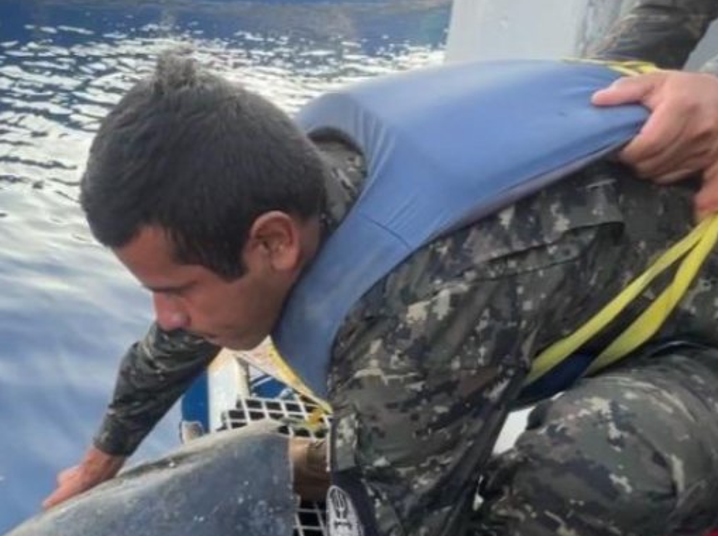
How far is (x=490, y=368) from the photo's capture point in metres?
1.88

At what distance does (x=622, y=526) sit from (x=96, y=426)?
2.70 m

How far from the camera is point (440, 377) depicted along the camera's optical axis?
1814 millimetres

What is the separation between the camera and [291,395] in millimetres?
3882

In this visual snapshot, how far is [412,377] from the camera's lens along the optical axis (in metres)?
1.80

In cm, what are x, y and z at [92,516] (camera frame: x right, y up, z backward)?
(-71, -67, -253)

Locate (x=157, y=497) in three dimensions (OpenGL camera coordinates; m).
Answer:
(-0.54, -0.61, -2.55)

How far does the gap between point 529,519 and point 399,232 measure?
0.69 meters

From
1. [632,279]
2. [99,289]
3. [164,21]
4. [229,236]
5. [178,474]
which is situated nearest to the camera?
[229,236]

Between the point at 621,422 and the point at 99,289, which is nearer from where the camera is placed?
the point at 621,422

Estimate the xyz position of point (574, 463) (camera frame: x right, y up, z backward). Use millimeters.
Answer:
(415, -388, -2020)

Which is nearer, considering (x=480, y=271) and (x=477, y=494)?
(x=480, y=271)

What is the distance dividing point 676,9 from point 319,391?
5.97 ft

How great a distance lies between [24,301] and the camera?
16.6ft

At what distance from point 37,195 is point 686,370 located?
546 centimetres

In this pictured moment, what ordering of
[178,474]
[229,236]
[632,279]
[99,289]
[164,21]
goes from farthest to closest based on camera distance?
1. [164,21]
2. [99,289]
3. [178,474]
4. [632,279]
5. [229,236]

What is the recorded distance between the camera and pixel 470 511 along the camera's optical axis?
2164 millimetres

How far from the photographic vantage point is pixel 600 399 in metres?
2.08

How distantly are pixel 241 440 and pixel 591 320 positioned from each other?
1070 millimetres

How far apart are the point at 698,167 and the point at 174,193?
1067mm

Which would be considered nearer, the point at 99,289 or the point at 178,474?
the point at 178,474

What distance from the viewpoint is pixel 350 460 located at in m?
1.82

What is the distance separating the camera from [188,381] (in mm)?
2797
